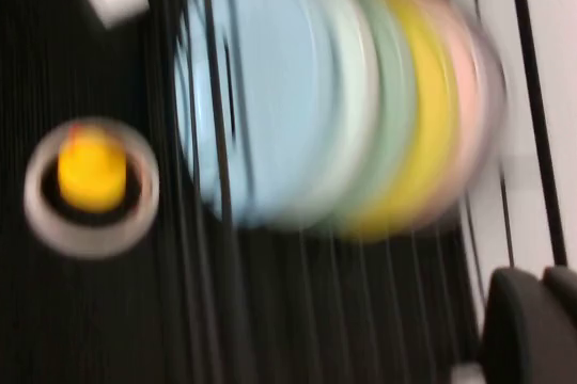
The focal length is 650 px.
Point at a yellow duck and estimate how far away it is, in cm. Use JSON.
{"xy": [91, 157], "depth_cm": 47.8}
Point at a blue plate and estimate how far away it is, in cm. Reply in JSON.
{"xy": [276, 64], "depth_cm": 44.1}
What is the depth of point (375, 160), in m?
0.407
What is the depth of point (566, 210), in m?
0.552
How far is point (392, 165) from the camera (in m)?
0.414
